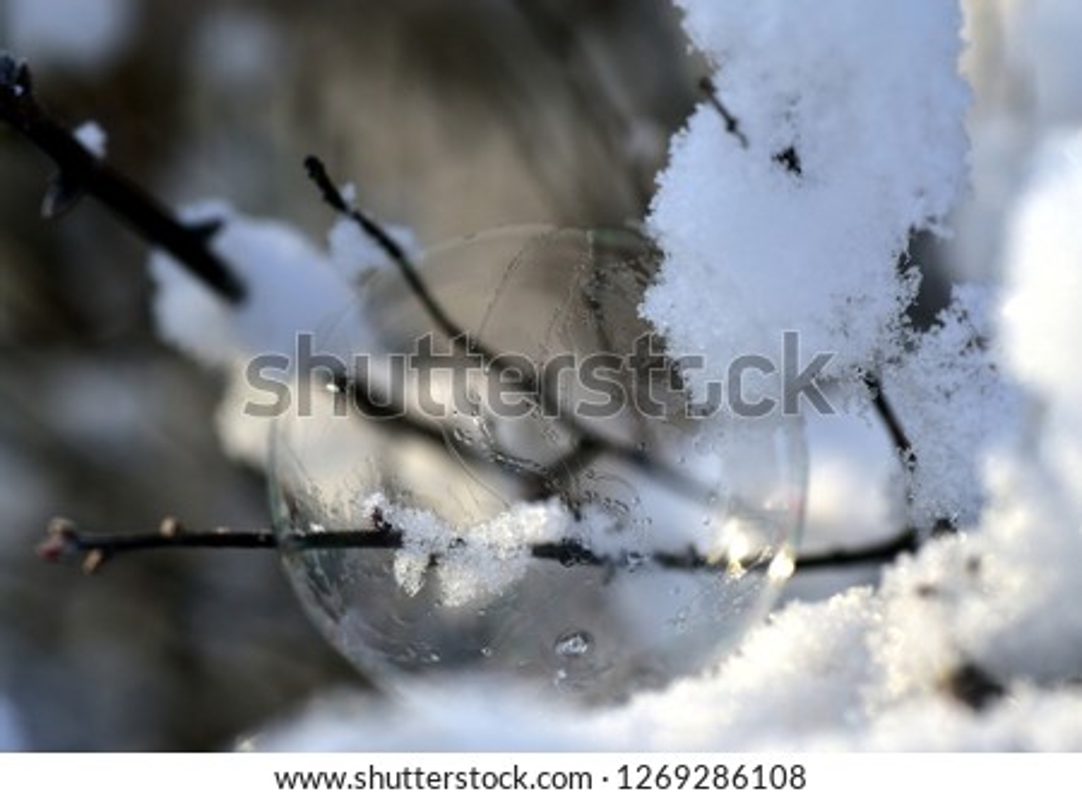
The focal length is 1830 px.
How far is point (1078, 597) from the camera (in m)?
0.23
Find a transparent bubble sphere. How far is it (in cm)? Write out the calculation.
Location: (527, 477)
Edge pixels: (292, 390), (787, 573)
Size in the image = √((787 - 292)² + (573 - 390)²) = 528 px
True size ≈ 7.1 cm
Distance from the camera = focal length × true size / size in the image = 1830 × 7.1 / 528 = 24.6 cm
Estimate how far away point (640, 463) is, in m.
0.24
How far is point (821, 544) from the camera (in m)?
0.27
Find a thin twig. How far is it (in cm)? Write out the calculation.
Location: (393, 540)
Edge pixels: (39, 547), (912, 547)
Size in the image = 912 - 39 = 873 px
True size ≈ 11.0 cm
Distance from the camera = focal length × true size / size in the image = 1830 × 11.0 / 873 = 23.1 cm
